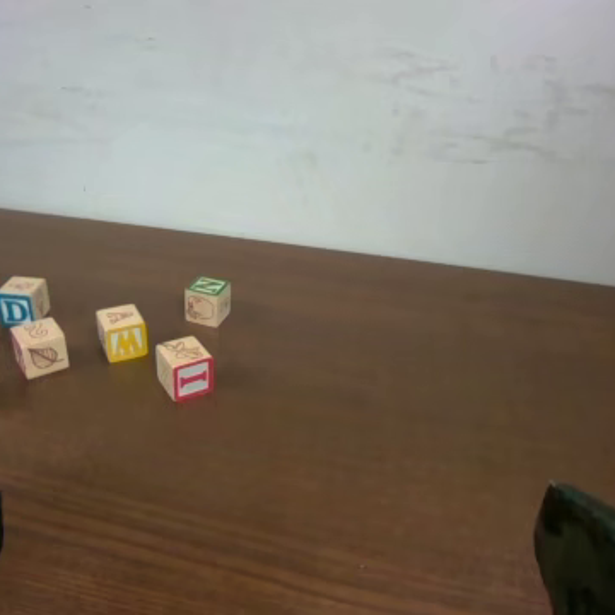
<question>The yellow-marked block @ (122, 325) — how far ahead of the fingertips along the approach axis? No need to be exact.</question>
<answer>About 12 in along the axis.</answer>
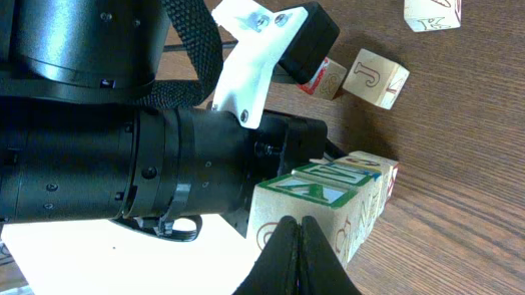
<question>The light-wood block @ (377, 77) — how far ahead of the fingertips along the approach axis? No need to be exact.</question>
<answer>About 5 in along the axis.</answer>
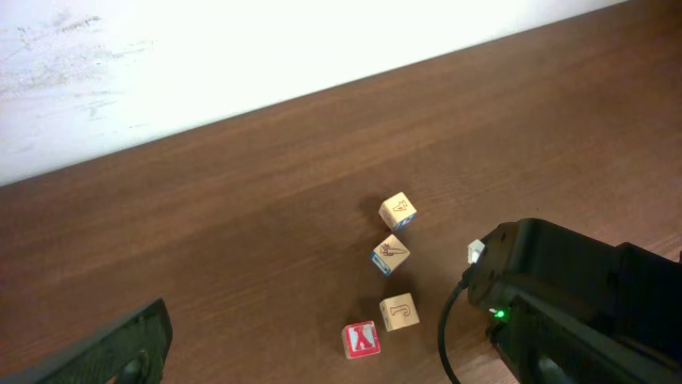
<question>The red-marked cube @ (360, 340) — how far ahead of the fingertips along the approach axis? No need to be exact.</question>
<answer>About 7 in along the axis.</answer>
